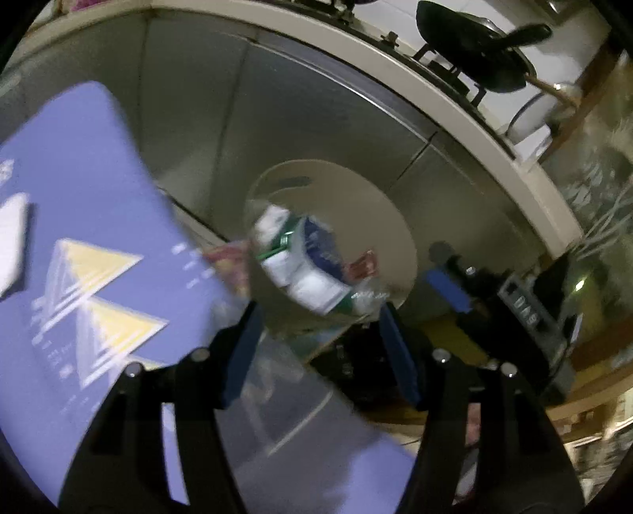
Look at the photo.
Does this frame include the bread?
No.
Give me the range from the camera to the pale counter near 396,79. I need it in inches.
Around 11.1 inches.
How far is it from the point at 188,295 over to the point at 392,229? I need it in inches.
Around 10.7 inches.
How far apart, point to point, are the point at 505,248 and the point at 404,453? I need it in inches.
Around 17.4 inches.
